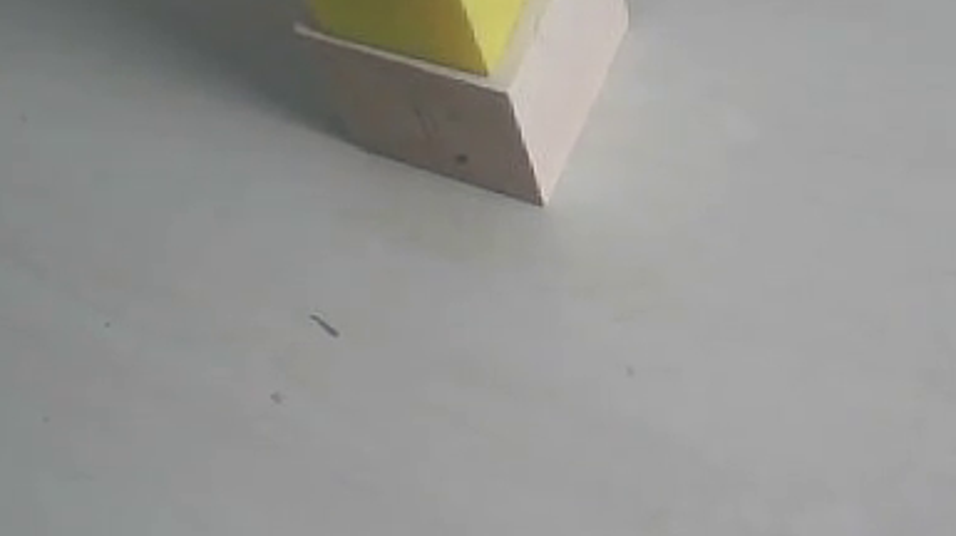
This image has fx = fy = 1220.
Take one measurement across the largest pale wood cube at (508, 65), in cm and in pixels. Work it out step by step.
Physical span: about 10.9 cm
Edges: (365, 146), (625, 1)
Span in pixels = sqrt((625 - 365)^2 + (146 - 1)^2) = 298 px
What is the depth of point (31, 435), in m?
0.464
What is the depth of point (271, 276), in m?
0.465
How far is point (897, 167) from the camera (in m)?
0.431
